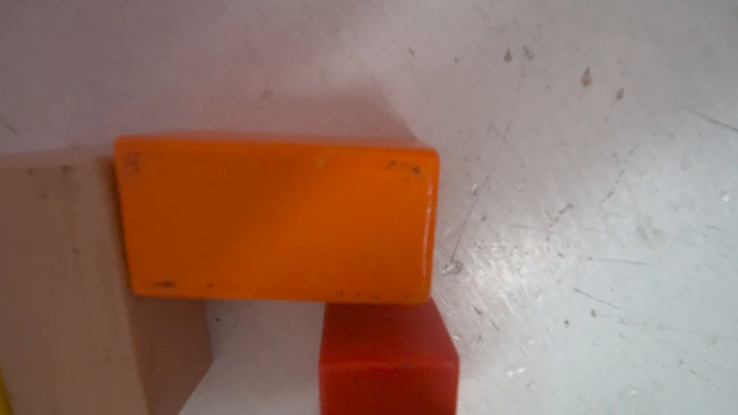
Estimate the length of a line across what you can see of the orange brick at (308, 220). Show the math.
Actual size ≈ 5.9 cm
Endpoints: (121, 216), (435, 224)
Apparent size = √((435 − 121)² + (224 − 216)²) = 314 px
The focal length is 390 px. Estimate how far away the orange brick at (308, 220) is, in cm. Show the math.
Distance = focal length × actual size ÷ apparent size = 390 × 5.9 ÷ 314 = 7.3 cm
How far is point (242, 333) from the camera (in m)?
0.111
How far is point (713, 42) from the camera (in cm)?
9.4
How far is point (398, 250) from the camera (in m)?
0.074
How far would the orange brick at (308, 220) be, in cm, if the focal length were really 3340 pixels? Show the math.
Distance = focal length × actual size ÷ apparent size = 3340 × 5.9 ÷ 314 = 62.8 cm
